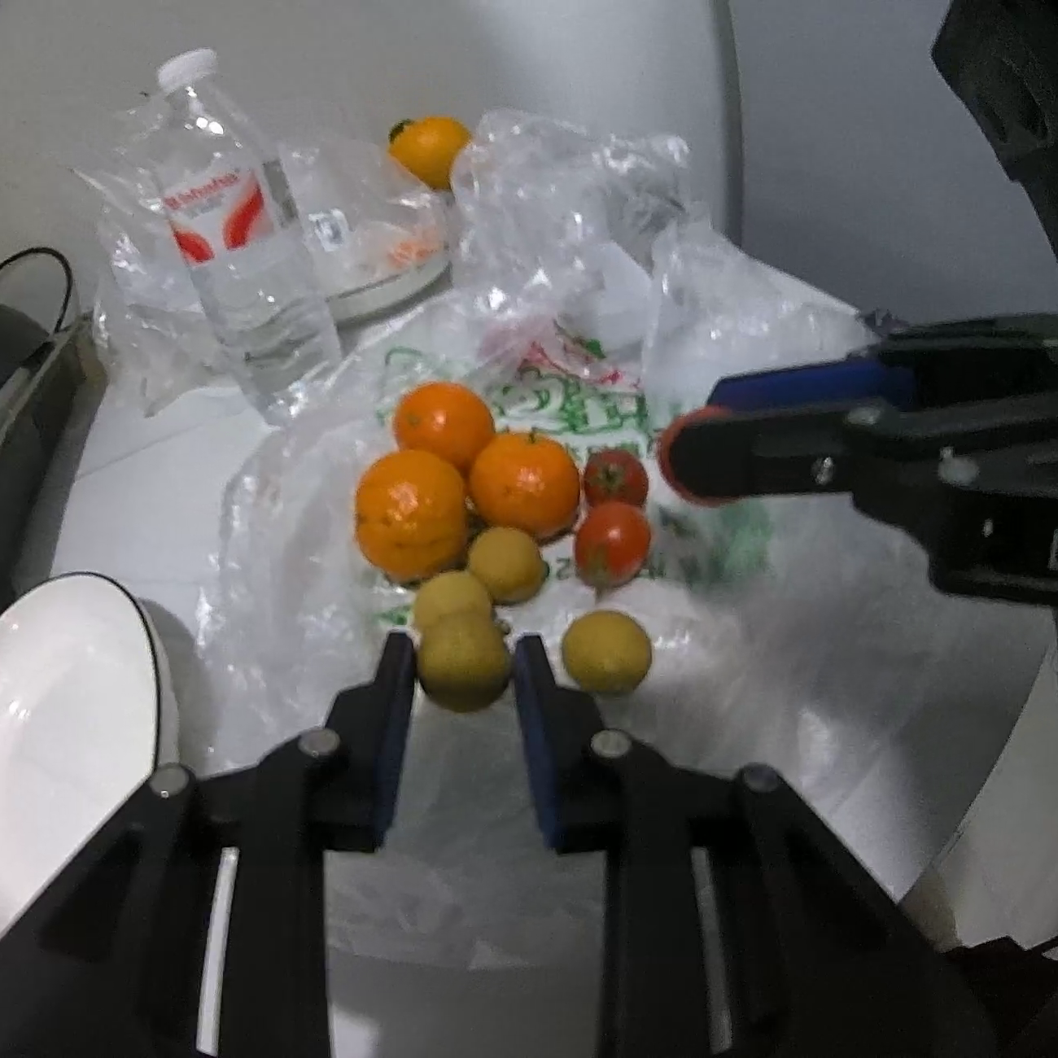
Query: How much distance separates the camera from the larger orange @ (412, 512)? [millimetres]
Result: 157 millimeters.
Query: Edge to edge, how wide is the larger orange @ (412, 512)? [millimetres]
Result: 37 millimeters.
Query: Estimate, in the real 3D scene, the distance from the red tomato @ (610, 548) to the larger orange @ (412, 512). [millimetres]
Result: 64 millimeters.
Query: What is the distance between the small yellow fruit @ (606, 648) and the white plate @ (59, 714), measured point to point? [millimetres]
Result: 225 millimeters.
